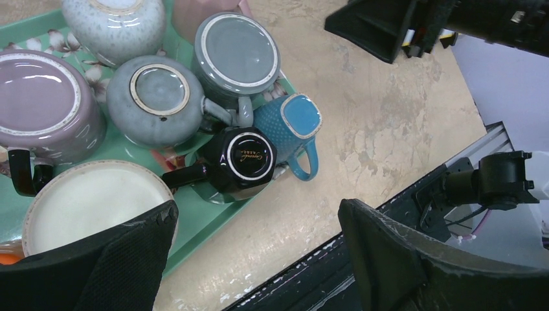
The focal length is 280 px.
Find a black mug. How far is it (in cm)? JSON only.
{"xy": [229, 175], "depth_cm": 25.5}
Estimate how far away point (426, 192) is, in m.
0.523
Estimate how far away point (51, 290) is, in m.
0.067
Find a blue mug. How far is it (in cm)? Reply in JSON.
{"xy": [289, 116], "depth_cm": 30.3}
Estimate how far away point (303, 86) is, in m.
0.457
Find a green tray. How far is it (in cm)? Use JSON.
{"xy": [33, 34], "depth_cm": 30.1}
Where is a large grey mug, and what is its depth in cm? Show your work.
Location: (235, 67)
Endpoints: (199, 27), (264, 90)
Apparent span = sqrt((264 - 199)^2 + (90 - 27)^2) = 91 px
Actual span: about 9.6 cm
Depth = focal length * actual span / apparent span = 280 * 9.6 / 91 = 29.5 cm
